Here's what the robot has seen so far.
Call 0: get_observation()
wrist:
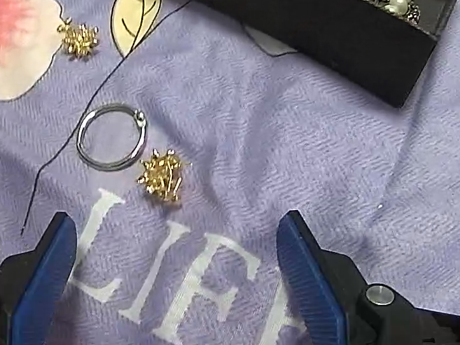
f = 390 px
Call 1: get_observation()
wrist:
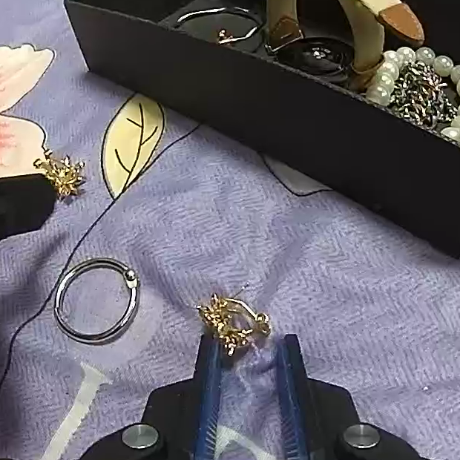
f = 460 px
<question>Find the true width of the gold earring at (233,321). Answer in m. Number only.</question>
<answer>0.014</answer>
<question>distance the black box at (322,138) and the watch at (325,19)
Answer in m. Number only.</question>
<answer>0.103</answer>
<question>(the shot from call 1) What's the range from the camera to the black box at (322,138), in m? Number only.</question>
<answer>0.141</answer>
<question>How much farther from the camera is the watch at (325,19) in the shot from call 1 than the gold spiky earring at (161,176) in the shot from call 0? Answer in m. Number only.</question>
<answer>0.067</answer>
